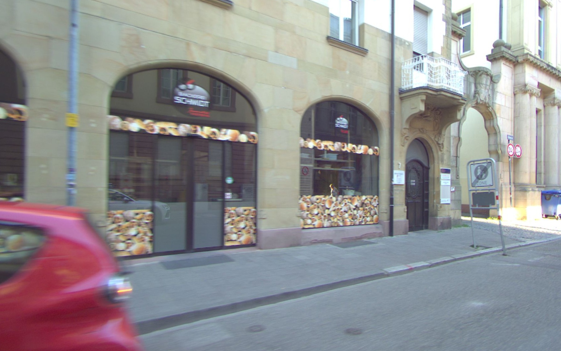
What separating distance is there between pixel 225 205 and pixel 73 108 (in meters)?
3.19

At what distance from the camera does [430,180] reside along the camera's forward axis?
11.1 m

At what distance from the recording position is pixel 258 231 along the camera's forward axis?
735 centimetres

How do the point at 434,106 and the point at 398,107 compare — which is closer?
the point at 398,107

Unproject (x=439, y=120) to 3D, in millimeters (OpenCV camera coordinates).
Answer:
(5411, -1806, 10964)

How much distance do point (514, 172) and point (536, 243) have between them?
7.44m

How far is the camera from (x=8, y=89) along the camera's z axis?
349 inches

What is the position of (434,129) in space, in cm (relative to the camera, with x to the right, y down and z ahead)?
(525, -151, 1100)

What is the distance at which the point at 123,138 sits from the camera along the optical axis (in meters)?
14.8

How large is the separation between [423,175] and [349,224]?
4119mm

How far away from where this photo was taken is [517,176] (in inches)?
580

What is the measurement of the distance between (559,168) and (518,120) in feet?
24.1

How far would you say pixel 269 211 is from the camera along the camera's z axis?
24.6 feet

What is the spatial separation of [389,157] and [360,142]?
108 cm

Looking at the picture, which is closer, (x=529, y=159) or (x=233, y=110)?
(x=233, y=110)

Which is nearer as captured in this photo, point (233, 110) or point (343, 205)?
point (343, 205)

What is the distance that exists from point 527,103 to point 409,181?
9366 millimetres

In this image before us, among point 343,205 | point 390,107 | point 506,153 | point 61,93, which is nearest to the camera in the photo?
point 61,93

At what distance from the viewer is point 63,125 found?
17.9 feet

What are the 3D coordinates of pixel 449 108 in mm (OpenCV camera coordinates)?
(5630, -2139, 10698)

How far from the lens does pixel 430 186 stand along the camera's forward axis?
1111cm

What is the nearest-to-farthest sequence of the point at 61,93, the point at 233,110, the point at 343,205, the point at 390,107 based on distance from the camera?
the point at 61,93
the point at 343,205
the point at 390,107
the point at 233,110

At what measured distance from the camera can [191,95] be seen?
677cm
